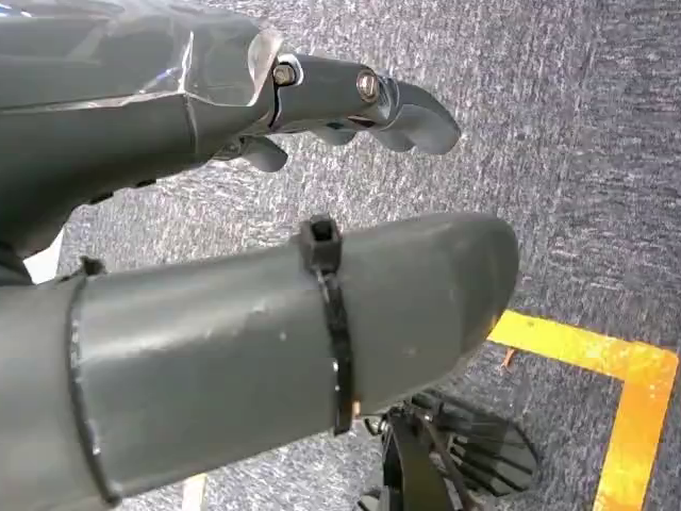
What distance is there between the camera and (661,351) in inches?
20.23

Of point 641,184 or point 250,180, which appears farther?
point 250,180

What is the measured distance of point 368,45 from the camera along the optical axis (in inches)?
28.59

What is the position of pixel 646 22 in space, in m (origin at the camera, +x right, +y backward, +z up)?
(0.365, -0.537, 0.278)

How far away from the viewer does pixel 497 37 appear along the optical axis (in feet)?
2.05

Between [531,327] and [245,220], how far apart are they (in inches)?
20.56

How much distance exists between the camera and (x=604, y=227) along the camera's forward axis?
0.55 m

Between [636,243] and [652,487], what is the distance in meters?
0.28

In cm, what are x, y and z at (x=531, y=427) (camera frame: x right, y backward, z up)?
(24.5, -57.9, -22.1)

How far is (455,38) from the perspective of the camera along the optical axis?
65.5cm

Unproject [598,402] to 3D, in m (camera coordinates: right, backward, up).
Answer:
(0.312, -0.543, -0.178)

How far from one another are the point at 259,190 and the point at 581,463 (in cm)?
64.4

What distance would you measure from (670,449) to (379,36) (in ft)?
2.23

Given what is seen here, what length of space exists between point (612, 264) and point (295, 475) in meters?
0.59

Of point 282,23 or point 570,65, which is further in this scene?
point 282,23

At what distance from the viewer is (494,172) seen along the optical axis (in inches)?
24.37

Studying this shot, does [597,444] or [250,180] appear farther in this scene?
[250,180]

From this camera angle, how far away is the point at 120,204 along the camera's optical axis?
103.5 cm

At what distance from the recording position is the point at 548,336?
57.5 centimetres

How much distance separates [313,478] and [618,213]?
1.995 ft

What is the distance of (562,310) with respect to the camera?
0.57 metres
